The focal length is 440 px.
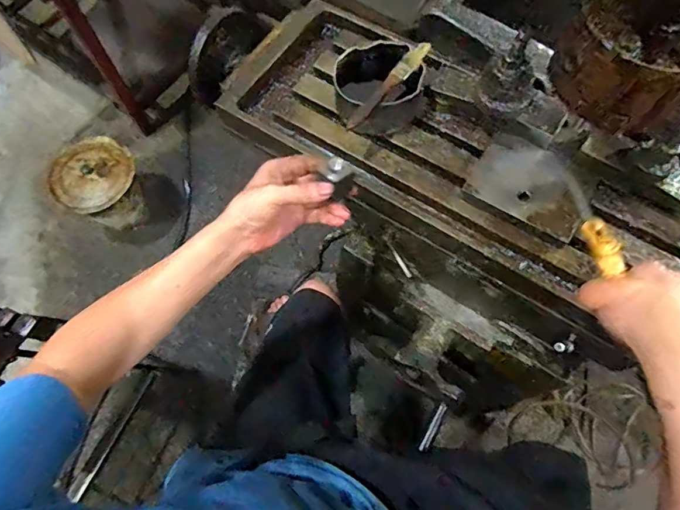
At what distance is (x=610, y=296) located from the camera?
1.238 ft

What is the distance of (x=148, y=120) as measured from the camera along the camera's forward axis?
169.9cm

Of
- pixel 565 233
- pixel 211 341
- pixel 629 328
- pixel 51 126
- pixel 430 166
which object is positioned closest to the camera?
pixel 629 328

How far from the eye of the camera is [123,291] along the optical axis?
40.4cm

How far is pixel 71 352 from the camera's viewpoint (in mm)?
379

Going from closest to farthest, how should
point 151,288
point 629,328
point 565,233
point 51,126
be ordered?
point 629,328, point 151,288, point 565,233, point 51,126

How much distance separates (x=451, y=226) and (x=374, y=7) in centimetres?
104.0

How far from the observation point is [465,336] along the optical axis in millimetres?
657

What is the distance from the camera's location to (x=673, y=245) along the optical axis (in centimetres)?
51.8

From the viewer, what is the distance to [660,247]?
20.61 inches

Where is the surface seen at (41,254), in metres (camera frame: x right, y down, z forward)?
(-1.030, -0.001, 1.484)

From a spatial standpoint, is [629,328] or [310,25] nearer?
[629,328]

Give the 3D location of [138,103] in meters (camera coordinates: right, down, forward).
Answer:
(-0.772, -0.581, 1.662)

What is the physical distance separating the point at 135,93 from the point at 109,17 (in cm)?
47.2

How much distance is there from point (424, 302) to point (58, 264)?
1375mm

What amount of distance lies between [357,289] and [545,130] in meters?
0.469

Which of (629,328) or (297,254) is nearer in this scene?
(629,328)

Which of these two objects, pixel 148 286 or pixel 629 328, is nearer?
pixel 629 328

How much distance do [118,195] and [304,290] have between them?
32.52 inches

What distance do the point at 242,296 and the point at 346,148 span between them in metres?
0.939

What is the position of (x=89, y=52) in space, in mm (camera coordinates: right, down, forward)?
(-944, -763, 1627)

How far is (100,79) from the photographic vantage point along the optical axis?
162.7 centimetres

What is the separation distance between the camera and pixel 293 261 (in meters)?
1.444
